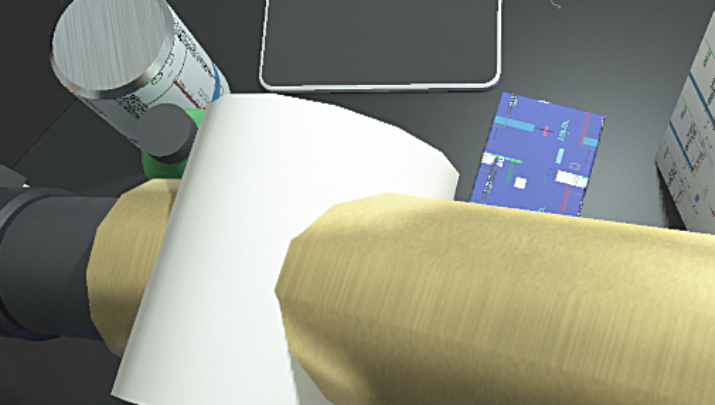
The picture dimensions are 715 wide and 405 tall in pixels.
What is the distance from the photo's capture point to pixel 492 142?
0.545m

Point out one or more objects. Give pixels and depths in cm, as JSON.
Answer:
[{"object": "can", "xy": [130, 55], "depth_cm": 51.0}, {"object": "box", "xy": [538, 156], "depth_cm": 53.8}]

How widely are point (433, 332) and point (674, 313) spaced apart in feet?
0.226

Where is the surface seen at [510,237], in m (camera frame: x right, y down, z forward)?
(0.044, 0.010, 0.258)

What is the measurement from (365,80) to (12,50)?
0.984m

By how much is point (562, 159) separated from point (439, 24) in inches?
5.06

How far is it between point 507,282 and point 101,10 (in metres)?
0.358

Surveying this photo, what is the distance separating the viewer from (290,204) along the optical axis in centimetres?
31.0

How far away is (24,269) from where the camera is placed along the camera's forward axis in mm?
394

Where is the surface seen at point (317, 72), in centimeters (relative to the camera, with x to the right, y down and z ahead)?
(-2.6, -8.5, 60.1)

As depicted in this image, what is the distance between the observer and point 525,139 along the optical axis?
542 millimetres

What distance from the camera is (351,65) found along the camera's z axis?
1.961ft

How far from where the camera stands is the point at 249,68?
2.033 ft

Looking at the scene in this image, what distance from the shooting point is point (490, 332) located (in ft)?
0.796

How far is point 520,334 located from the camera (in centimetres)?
23.7
